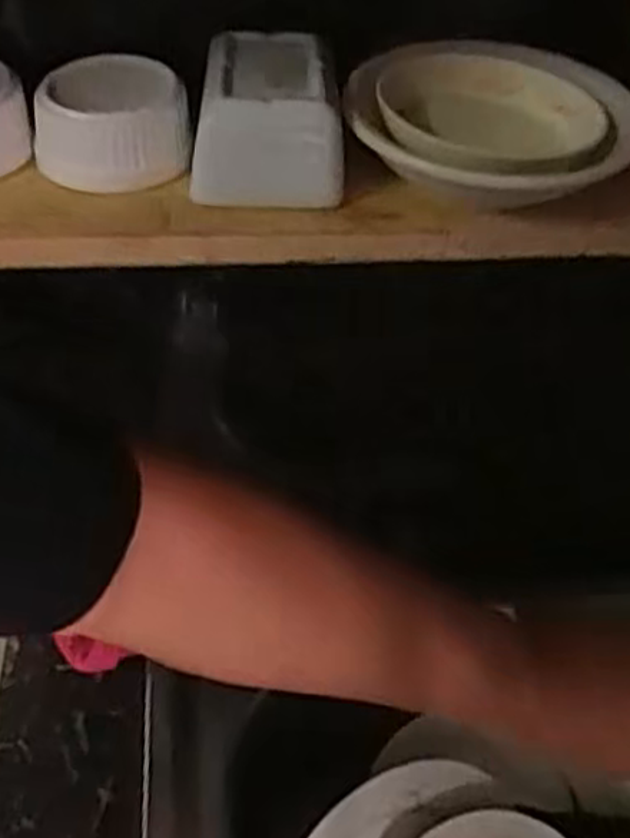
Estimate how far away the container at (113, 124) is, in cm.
40.1
